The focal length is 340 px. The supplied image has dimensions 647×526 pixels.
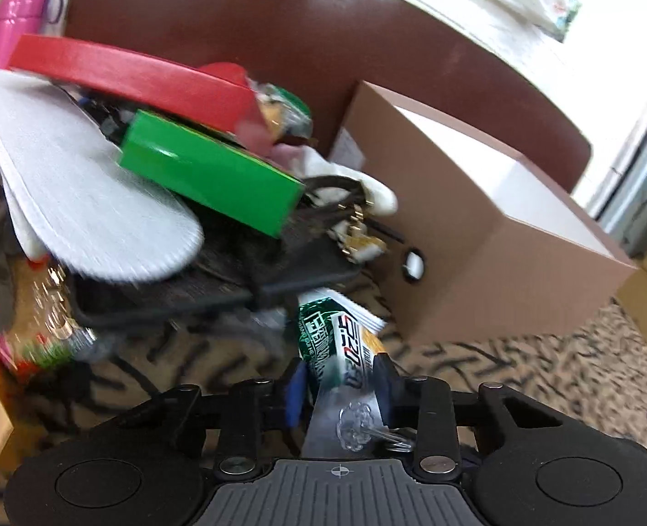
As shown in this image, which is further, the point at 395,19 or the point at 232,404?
the point at 395,19

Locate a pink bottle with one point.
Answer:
[18,24]

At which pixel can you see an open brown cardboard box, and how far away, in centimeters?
(483, 229), 17.7 centimeters

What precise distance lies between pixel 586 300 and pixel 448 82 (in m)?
0.308

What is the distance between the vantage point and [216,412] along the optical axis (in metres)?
0.086

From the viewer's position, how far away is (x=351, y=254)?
7.55 inches

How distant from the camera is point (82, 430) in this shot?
110 mm

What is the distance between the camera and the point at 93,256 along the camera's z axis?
0.246 feet

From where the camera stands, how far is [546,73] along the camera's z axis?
0.418 m

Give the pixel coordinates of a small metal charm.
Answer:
(356, 426)

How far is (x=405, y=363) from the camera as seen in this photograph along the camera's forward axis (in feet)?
0.716

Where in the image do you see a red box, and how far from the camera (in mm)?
(131,79), 90 mm

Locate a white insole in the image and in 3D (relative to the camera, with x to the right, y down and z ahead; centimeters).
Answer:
[77,183], at (-7.8, -2.6, 8.5)

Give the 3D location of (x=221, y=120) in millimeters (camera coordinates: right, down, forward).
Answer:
(-34, -48, 103)

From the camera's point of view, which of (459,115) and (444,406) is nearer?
(444,406)

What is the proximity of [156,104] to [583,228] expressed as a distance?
0.475 meters

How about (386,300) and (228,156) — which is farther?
(386,300)

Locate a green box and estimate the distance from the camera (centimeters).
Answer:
(209,179), 10.1 centimeters

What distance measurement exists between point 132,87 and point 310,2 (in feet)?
0.956

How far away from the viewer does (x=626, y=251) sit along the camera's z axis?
2.969ft

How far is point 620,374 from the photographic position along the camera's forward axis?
1.054ft

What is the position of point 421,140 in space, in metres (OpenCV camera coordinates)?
(0.072, -0.092, 0.236)

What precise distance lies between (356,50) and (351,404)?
359 mm
